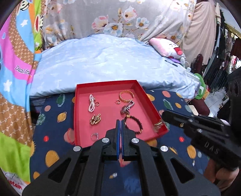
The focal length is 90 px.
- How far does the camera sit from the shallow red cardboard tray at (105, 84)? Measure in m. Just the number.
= 0.345
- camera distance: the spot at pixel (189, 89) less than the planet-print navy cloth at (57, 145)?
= No
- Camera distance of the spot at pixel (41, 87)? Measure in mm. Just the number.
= 279
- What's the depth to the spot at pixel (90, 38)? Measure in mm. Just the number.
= 795
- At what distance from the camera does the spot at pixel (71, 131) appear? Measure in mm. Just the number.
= 233
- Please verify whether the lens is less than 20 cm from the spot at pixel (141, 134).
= No
